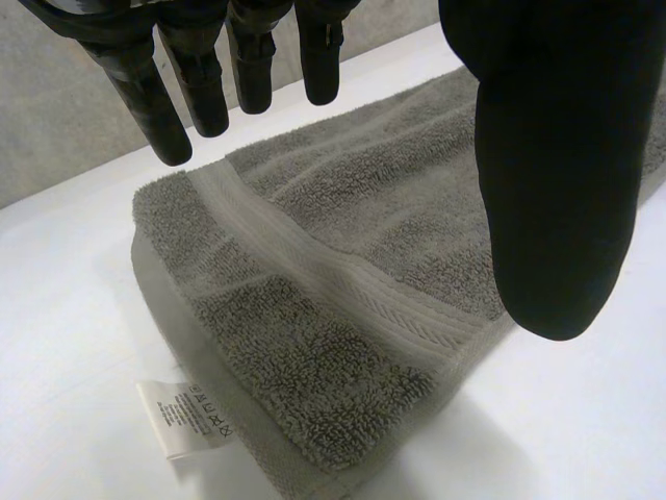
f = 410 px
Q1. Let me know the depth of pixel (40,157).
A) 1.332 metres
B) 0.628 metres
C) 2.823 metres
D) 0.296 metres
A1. B

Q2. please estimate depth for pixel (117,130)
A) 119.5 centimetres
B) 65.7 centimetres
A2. B

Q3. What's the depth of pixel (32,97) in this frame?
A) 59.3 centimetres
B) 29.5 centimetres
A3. A

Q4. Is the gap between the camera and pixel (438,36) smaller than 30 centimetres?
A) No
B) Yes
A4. A

